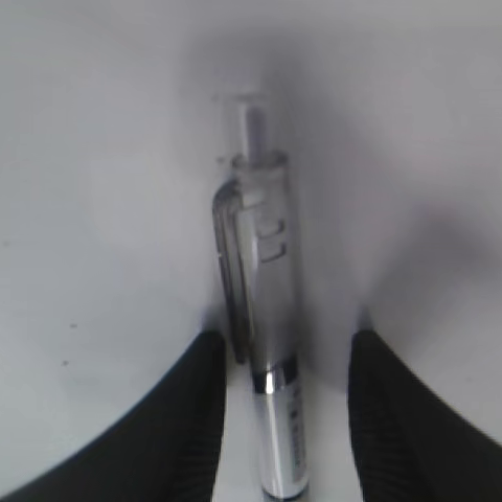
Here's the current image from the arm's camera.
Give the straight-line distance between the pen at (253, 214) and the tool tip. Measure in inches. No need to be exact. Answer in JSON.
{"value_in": 2}
